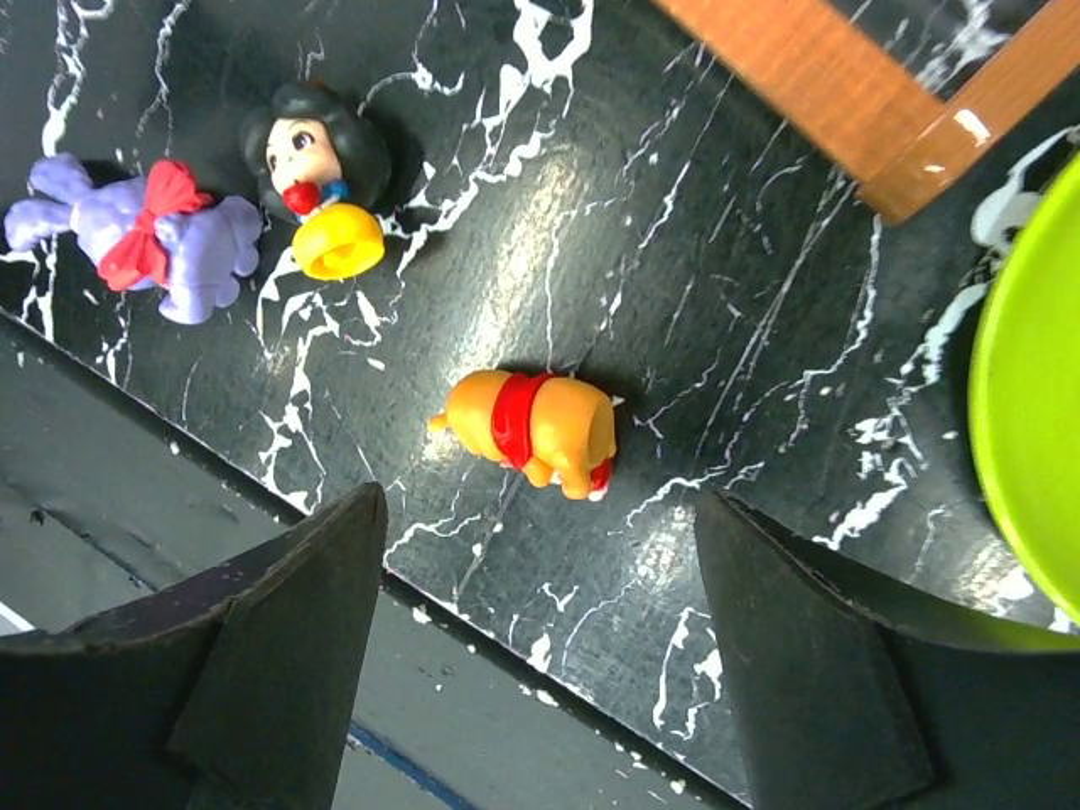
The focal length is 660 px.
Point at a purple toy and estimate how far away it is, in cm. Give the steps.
Location: (147, 232)
Opposite edges: (109, 288), (167, 160)
Apparent size = √((167 − 109)² + (288 − 160)²) = 141 px
Real size ≈ 4.2 cm
Depth = focal length × real size ÷ apparent size = 660 × 4.2 ÷ 141 = 19.7 cm
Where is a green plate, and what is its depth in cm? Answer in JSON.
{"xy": [1025, 363], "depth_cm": 14.7}
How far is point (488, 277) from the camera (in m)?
0.195
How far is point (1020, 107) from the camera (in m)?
0.114
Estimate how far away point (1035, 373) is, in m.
0.148
